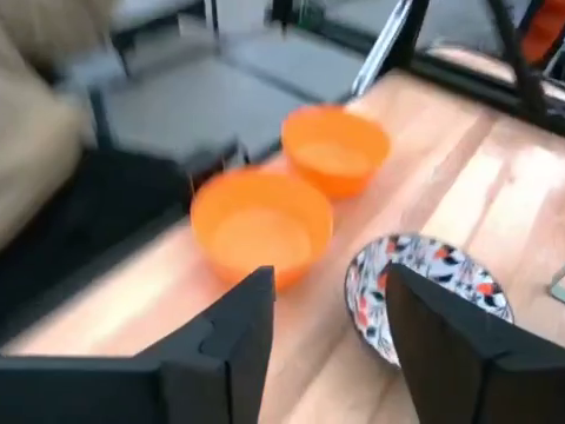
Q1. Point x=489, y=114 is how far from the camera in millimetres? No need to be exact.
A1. approximately 580 millimeters

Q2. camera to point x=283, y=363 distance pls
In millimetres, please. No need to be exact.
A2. approximately 284 millimeters

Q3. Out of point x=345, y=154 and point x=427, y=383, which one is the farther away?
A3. point x=345, y=154

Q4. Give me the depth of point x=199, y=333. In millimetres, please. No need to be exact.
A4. approximately 65 millimeters

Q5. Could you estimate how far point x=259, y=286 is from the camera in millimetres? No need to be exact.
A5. approximately 88 millimeters

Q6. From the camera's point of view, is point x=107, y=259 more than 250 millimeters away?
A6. yes

